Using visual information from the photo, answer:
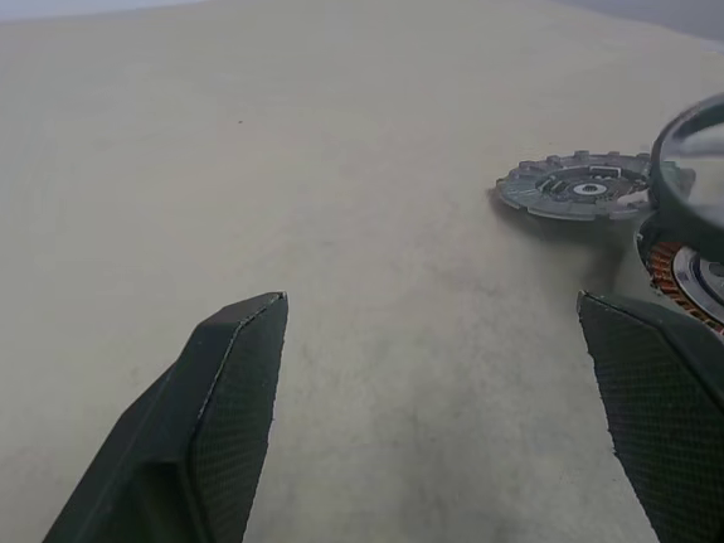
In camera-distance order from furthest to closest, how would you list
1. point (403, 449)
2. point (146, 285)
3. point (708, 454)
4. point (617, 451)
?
point (146, 285) → point (403, 449) → point (617, 451) → point (708, 454)

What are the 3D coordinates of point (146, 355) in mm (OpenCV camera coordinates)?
(-71, 28, 166)

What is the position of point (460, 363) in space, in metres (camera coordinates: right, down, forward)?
(0.033, 0.030, 0.164)

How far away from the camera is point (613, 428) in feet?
0.291

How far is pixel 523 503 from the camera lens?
12.6 centimetres

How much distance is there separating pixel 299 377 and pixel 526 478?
0.073 meters

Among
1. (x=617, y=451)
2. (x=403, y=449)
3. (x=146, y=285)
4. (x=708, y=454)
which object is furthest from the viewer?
(x=146, y=285)

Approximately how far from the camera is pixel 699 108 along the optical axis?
162 millimetres

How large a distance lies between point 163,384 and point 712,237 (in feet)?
0.518

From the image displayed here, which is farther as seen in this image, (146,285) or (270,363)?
(146,285)

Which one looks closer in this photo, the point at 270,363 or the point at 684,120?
the point at 270,363

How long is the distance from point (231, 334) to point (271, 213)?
16.4cm

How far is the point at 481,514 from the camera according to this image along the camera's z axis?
0.124 metres

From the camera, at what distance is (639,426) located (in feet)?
0.259

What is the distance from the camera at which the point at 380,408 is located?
151 mm

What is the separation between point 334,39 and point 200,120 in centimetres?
20.6

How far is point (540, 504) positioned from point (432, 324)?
0.230 ft

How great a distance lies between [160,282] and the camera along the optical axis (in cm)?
19.4

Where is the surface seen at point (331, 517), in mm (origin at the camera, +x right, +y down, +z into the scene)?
(-8, 62, 126)

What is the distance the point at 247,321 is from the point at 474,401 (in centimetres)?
9.5

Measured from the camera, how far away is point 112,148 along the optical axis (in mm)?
281

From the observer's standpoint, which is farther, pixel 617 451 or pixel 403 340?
pixel 403 340

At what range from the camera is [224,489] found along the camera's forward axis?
69mm
